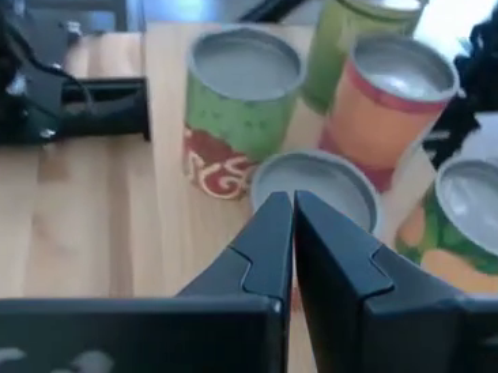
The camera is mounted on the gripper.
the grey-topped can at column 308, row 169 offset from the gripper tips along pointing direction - 101 millimetres.
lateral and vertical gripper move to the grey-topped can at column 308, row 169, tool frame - 18 millimetres to the right, 35 millimetres down.
